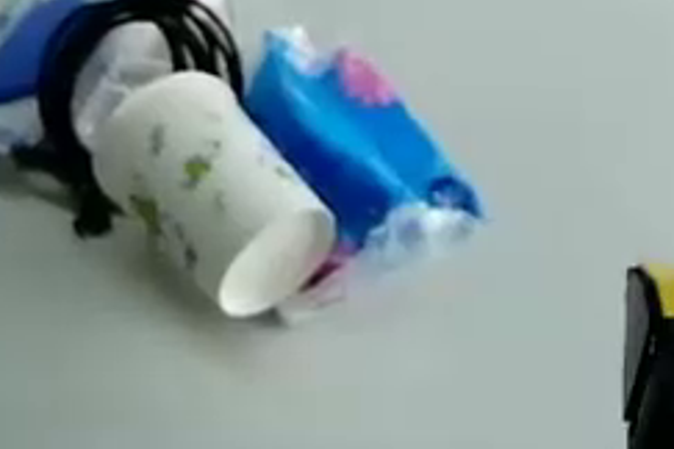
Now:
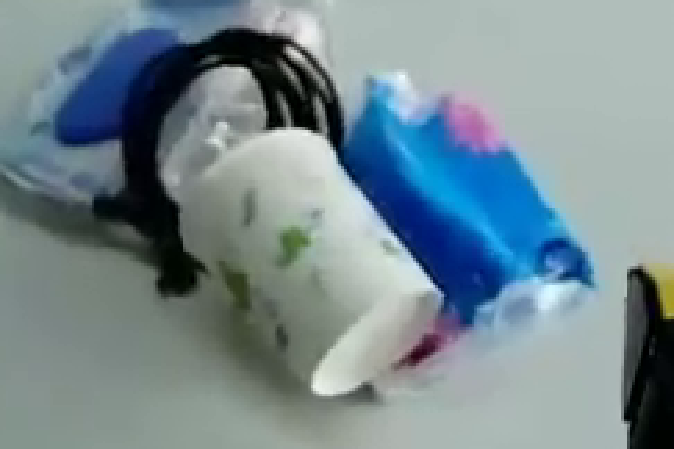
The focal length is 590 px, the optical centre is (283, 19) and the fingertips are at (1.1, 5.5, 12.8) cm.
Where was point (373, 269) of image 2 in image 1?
[269, 191]
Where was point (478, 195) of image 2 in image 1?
[370, 137]
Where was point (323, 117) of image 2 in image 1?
[224, 69]
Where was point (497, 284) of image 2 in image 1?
[386, 208]
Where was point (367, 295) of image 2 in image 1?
[263, 213]
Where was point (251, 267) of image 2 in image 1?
[159, 193]
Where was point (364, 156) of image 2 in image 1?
[263, 106]
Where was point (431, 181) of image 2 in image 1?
[325, 123]
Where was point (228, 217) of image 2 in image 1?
[137, 150]
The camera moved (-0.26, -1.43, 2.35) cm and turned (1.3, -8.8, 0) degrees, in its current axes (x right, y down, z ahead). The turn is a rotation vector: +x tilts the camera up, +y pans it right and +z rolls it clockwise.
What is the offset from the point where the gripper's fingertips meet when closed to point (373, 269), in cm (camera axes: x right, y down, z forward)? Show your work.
Same point in image 1: (269, 191)
Lens distortion: too large to triangulate
Depth ≈ 16.5 cm
Right of the camera ≈ 2.7 cm
Down from the camera ≈ 7.6 cm
Offset = (right, down, depth) - fingertips = (2.7, 7.6, 16.5) - (1.1, 5.5, 12.8) = (1.6, 2.1, 3.7) cm
Would the fingertips close on that exact spot? no
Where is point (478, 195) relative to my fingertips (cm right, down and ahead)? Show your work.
Same point in image 1: (370, 137)
Lens distortion: too large to triangulate
Depth ≈ 22.7 cm
Right of the camera ≈ 8.0 cm
Down from the camera ≈ 7.3 cm
Offset = (right, down, depth) - fingertips = (8.0, 7.3, 22.7) - (1.1, 5.5, 12.8) = (6.9, 1.8, 9.9) cm
Would the fingertips close on that exact spot? no
